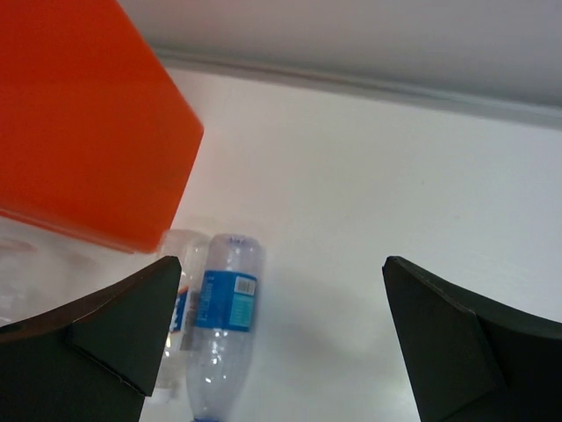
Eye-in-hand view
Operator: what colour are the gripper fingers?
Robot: black or very dark grey
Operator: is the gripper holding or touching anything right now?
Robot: No, the jaws are open with nothing gripped between them.
Operator: i need the depth for the point at (387,178)
Robot: About 44.2 centimetres
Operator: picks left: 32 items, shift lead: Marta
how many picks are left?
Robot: 32 items
Operator: Next: the blue-labelled bottle at (224,334) or the point at (443,394), which is closer to the camera?
Robot: The point at (443,394)
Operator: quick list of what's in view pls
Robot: clear bottles with blue labels, orange-red boxy object, white surface, gripper fingers
